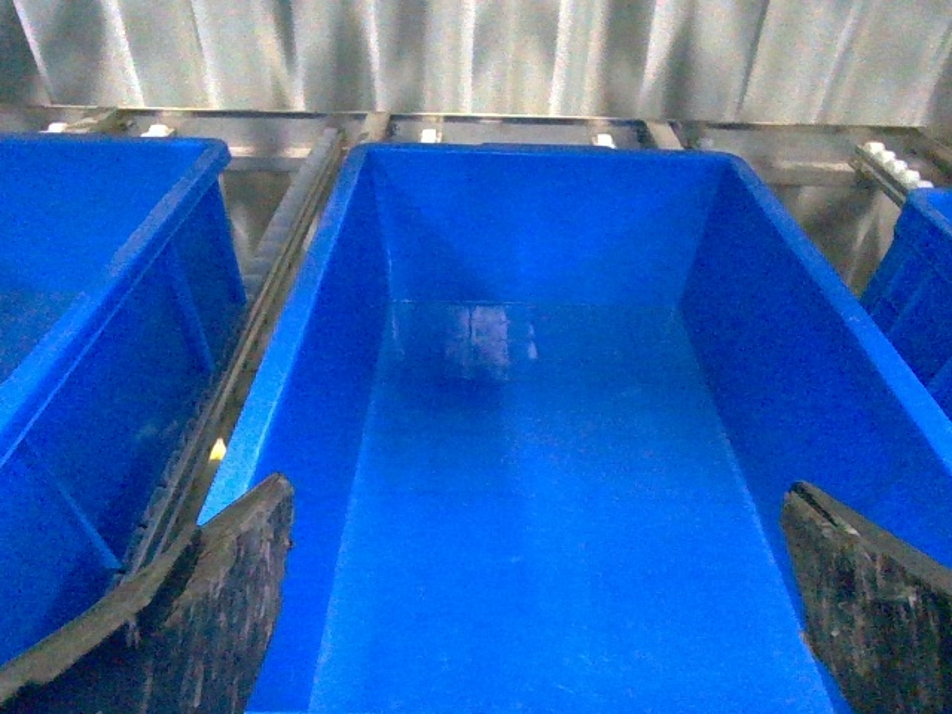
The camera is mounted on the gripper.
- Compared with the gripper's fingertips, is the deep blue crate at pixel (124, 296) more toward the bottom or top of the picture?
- The deep blue crate at pixel (124, 296) is closer to the top edge than the gripper's fingertips.
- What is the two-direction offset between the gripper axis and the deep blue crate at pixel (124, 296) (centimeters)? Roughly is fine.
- You'd move 23 cm to the left and 8 cm down.
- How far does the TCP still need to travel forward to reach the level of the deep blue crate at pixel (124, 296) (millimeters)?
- 267 mm more.
